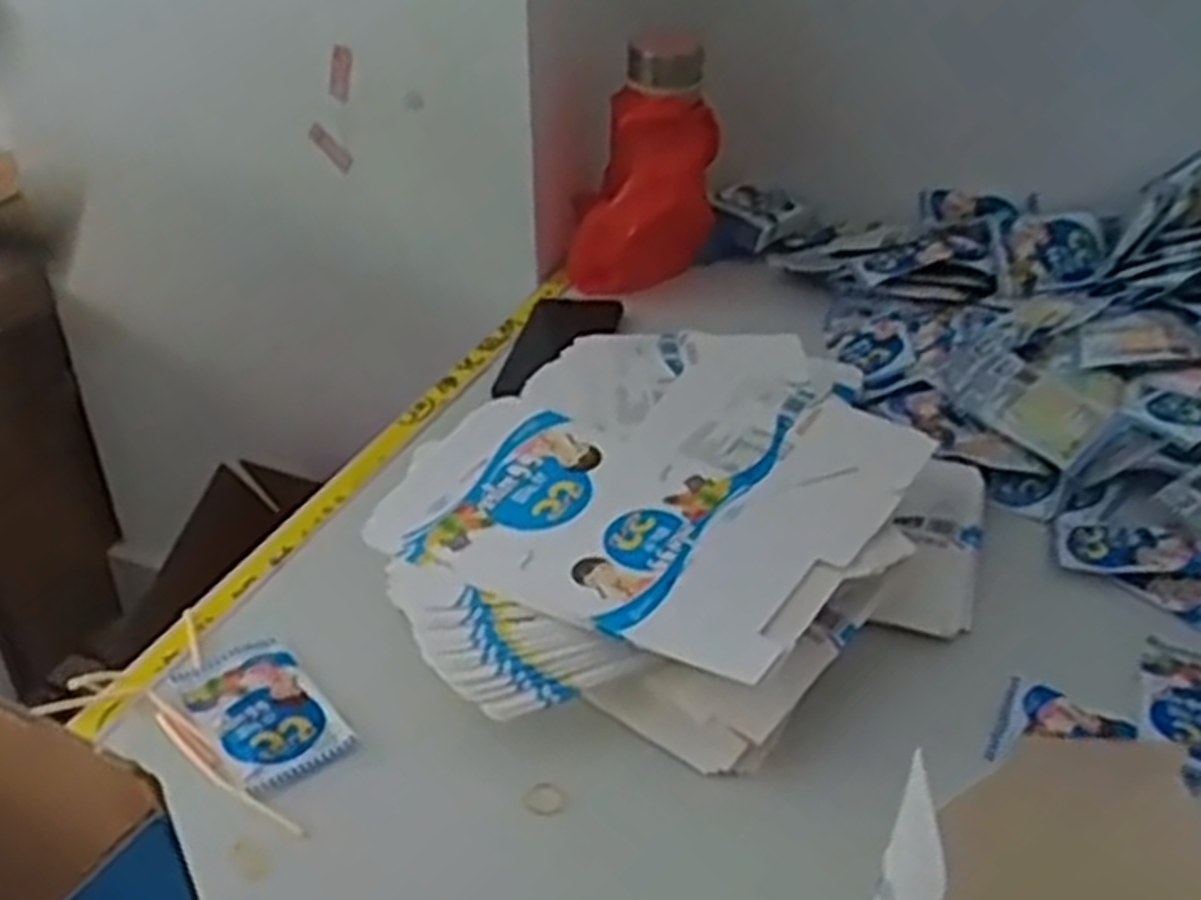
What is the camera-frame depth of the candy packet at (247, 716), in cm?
68.1
